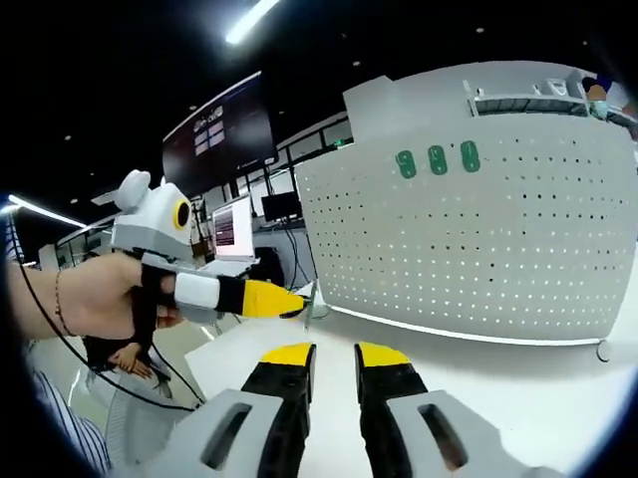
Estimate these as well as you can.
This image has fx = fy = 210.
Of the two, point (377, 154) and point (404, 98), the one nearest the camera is point (377, 154).
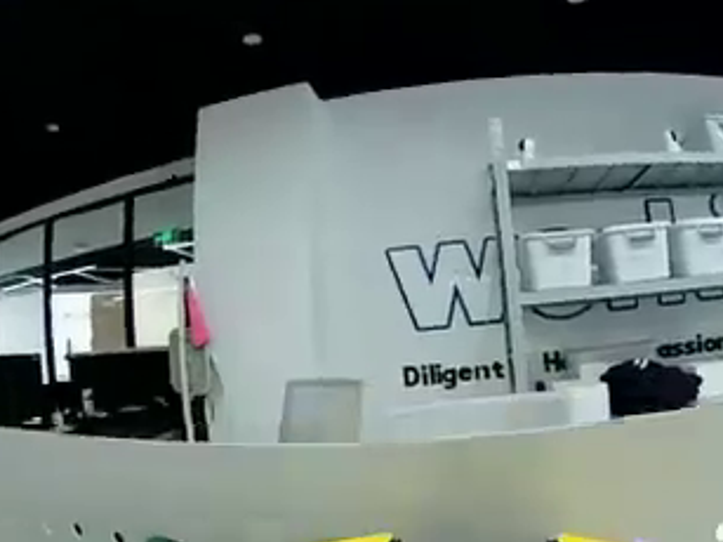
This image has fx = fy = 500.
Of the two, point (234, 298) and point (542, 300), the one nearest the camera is point (542, 300).
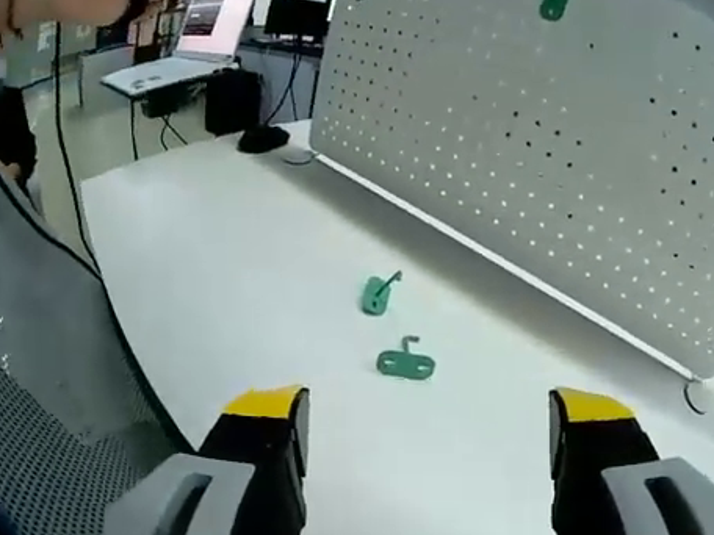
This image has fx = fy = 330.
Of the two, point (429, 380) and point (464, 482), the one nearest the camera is point (464, 482).
